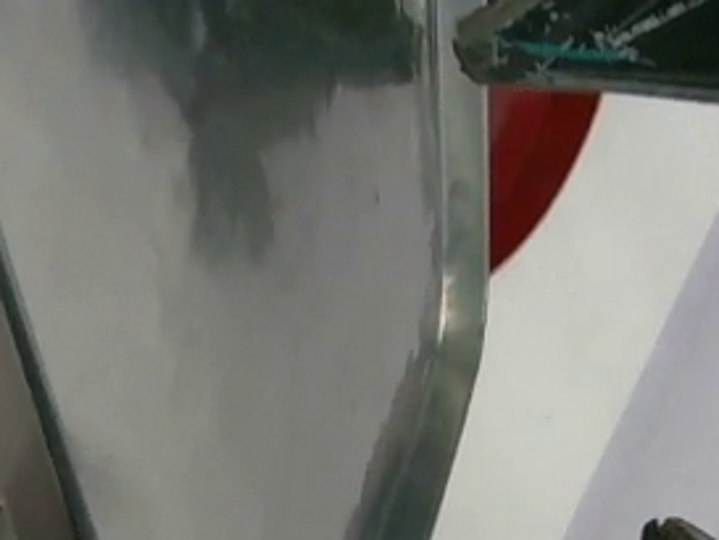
Distance to the surface at (364, 14) exceeds distance to the surface at (198, 351) by how much, in millimeters? Digits only.
73
Which has the larger depth value, the surface at (562, 241) or the surface at (399, 312)?
surface at (562, 241)
Give me the depth of the surface at (449, 17). Use millimeters. Digits only.
257
How far is the surface at (198, 351) away from the surface at (562, 241), in millimeters? Digits only.
518
Let me know the depth of the surface at (459, 156). Use millimeters. Digits only.
278
how far between the surface at (449, 17) and the surface at (472, 356)
Use millimeters. Digits only.
81
At what distance from the camera does the surface at (472, 356) appear, in millimeters? Digits only.
283
